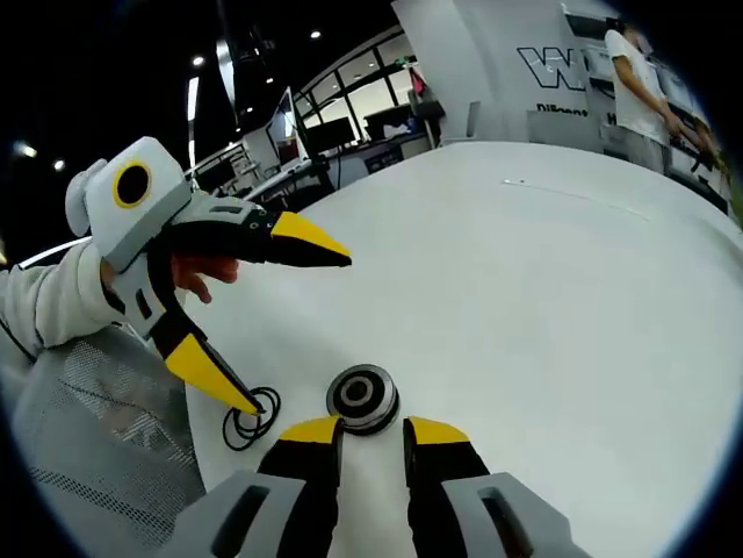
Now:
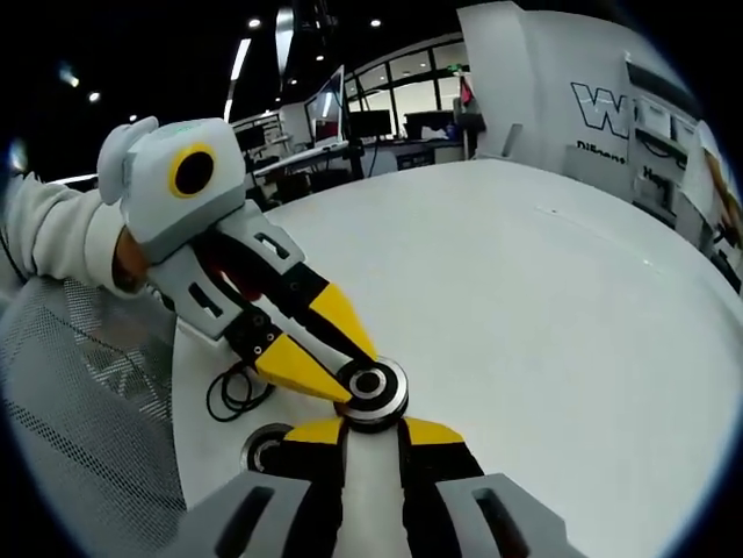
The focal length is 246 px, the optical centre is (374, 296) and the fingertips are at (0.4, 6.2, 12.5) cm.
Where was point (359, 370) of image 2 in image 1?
[347, 380]
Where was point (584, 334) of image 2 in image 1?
[569, 299]
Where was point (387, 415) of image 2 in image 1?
[378, 418]
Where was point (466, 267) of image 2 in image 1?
[440, 259]
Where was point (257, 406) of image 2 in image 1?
[267, 430]
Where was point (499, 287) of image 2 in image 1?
[475, 272]
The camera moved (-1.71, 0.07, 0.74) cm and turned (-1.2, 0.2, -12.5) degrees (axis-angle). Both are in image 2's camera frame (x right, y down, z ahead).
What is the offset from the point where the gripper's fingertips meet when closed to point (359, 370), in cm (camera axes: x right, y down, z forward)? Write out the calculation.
Match in image 1: (347, 380)
Lens distortion: small
With the camera's turn undone = (347, 380) rotated by (1.2, -0.2, 12.5) degrees = (329, 367)
Parallax in x = 329 - 359 = -30 px
Pixels from centre = 329 - 374 = -45 px
Depth = (focal length × move right - pixels from centre × move ahead) / parallax = (246 × (-1.71) - (-45) × 0.74) / (-30) = (-420.66 - (-33.3)) / (-30) = -387.36 / (-30) = 12.9 cm
Right of the camera = (x - centre x) × depth / focal length = (359 - 374) × 12.9 / 246 = -0.8 cm
Down from the camera = (y - centre y) × depth / focal length = (370 - 296) × 12.9 / 246 = 3.9 cm
Offset = (right, down, depth) - fingertips = (-0.8, 3.9, 12.9) - (0.4, 6.2, 12.5) = (-1.2, -2.3, 0.4) cm
Between the fingers? no
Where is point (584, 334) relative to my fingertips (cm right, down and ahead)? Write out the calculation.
Match in image 1: (569, 299)
Lens distortion: too large to triangulate
Depth ≈ 13.7 cm
Right of the camera ≈ 16.1 cm
Down from the camera ≈ 2.9 cm
Offset = (right, down, depth) - fingertips = (16.1, 2.9, 13.7) - (0.4, 6.2, 12.5) = (15.7, -3.3, 1.2) cm
Between the fingers? no
